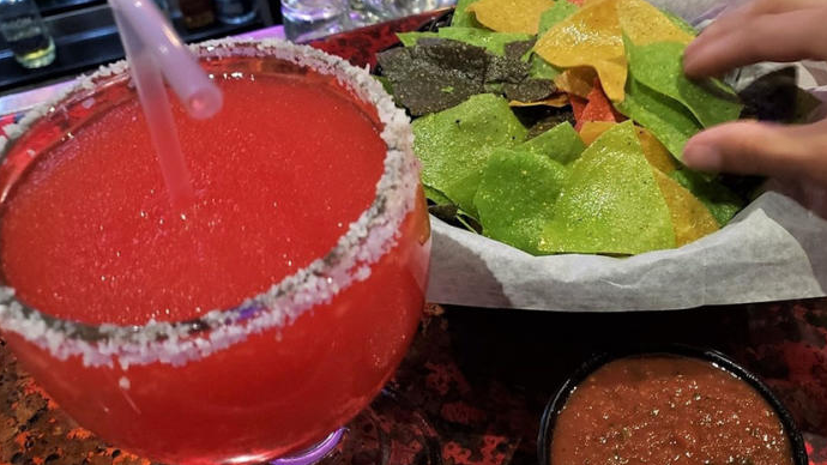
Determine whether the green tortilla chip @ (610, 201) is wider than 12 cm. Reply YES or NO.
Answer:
NO
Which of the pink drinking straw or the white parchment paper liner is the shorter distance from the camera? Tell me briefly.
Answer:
Closer: the pink drinking straw
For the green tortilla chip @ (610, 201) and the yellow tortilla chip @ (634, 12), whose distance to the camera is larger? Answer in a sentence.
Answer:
The farther one is the yellow tortilla chip.
